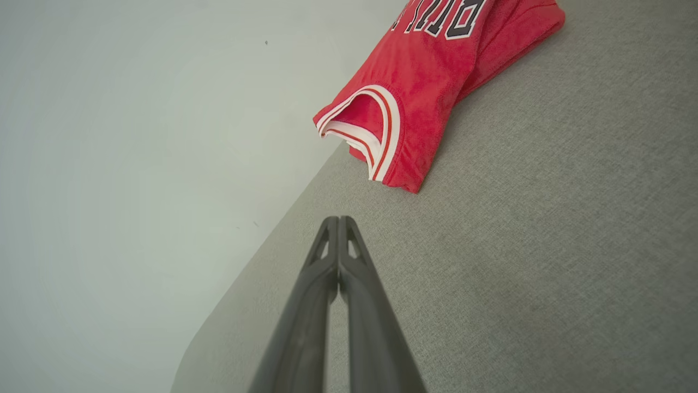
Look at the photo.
depth to the jersey at (431, 99) ... 23.6 cm
the surface at (468, 31) range from camera ... 21.8 cm
the surface at (258, 64) z-depth ... 51.6 cm
Distance (the jersey at (431, 99), the surface at (461, 145)) ... 4.9 cm
